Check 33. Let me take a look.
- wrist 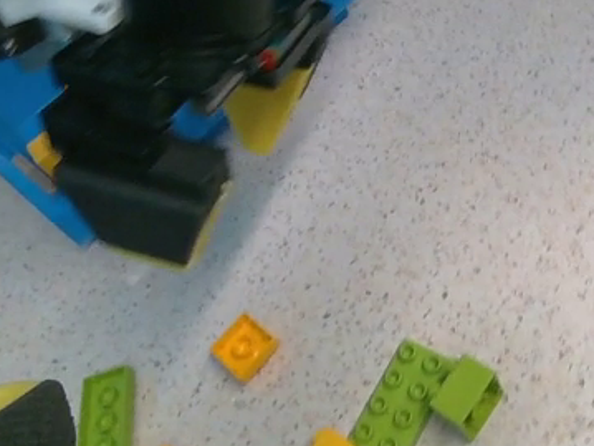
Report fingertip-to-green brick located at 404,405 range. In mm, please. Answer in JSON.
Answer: {"answer_mm": 262}
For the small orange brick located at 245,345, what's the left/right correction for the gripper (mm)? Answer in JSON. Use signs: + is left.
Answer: {"left_mm": 81}
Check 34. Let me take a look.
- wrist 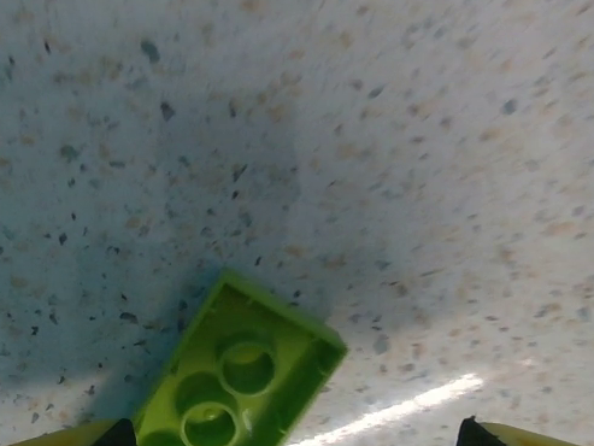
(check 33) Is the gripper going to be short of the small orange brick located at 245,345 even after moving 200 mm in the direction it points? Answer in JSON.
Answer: {"answer": true}
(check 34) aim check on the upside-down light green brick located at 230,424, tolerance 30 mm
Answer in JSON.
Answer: {"answer": true}
